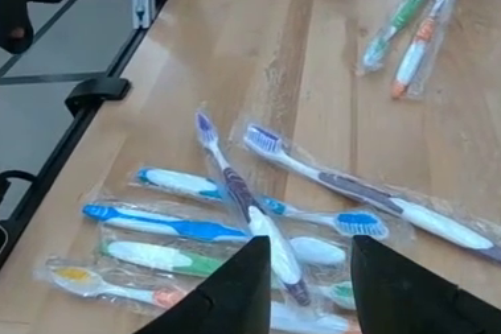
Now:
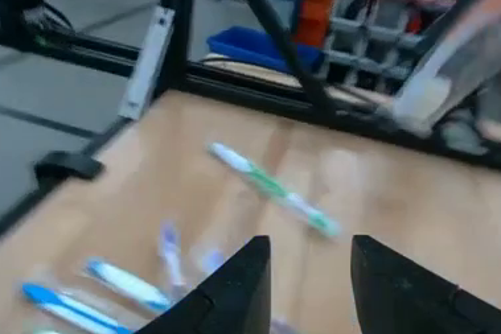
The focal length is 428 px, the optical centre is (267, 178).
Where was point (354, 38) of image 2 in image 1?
out of view
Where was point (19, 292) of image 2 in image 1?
[82, 216]
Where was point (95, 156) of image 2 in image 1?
[121, 75]
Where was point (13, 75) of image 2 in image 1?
[54, 41]
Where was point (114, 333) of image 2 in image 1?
[176, 228]
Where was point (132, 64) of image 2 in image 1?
out of view
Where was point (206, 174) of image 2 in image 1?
[232, 57]
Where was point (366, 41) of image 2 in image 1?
out of view
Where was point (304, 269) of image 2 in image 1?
[355, 119]
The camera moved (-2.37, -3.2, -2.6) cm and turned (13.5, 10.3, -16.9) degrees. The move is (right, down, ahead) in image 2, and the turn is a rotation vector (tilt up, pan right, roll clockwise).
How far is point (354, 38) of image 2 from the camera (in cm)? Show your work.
Same point in image 1: out of view, so can't triangulate
Depth ≈ 204.4 cm
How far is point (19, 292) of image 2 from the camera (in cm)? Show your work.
Same point in image 1: (82, 216)
Lens distortion: small
Without the rotation = (82, 216) rotated by (-13.5, -10.3, 16.9) degrees = (-46, 253)
Disparity in x = -46 - 19 = -65 px
Pixels from centre = -46 - 267 = -313 px
Depth = (focal length × move right - pixels from centre × move ahead) / disparity = (428 × (-2.37) - (-313) × (-2.6)) / (-65) = (-1014.36 - 813.8) / (-65) = -1828.16 / (-65) = 28.1 cm
